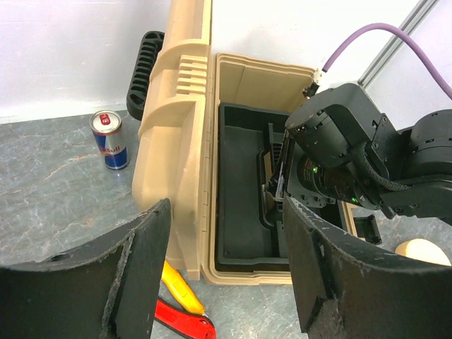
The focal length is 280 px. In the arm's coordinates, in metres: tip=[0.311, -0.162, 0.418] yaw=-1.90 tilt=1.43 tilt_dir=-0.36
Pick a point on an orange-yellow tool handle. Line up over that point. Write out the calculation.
Orange-yellow tool handle: pixel (181, 291)
Going straight down, the gripper lands at: (197, 271)
Error right in the image ≈ -0.007 m
Error up in the image ≈ 0.014 m, ignoring height (the point only appears below the landing spot because of the viewpoint)
Image right, in the arm's axes = (cos(yaw), sin(yaw)) = (cos(-1.90), sin(-1.90)) = (-0.323, -0.946)
Image up, in the arm's axes = (-sin(yaw), cos(yaw)) = (0.946, -0.323)
Move = error right · image right + error up · image up = -0.007 · (-0.323, -0.946) + 0.014 · (0.946, -0.323) = (0.016, 0.002) m
Target = tip + move = (0.311, -0.162) + (0.016, 0.002) = (0.327, -0.160) m
Length of the move = √(0.016² + 0.002²) = 0.016 m
Lined up already (within 0.02 m)? 0.016 < 0.02, so yes
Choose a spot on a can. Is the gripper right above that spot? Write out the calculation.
Can: pixel (106, 123)
Going straight down, the gripper lands at: (197, 271)
Error right in the image ≈ -0.164 m
Error up in the image ≈ 0.263 m
Image right, in the arm's axes = (cos(yaw), sin(yaw)) = (cos(-1.90), sin(-1.90)) = (-0.323, -0.946)
Image up, in the arm's axes = (-sin(yaw), cos(yaw)) = (0.946, -0.323)
Move = error right · image right + error up · image up = -0.164 · (-0.323, -0.946) + 0.263 · (0.946, -0.323) = (0.302, 0.070) m
Target = tip + move = (0.311, -0.162) + (0.302, 0.070) = (0.613, -0.092) m
Length of the move = √(0.302² + 0.070²) = 0.310 m
Lined up (within 0.02 m)? 0.310 ≥ 0.02, so no
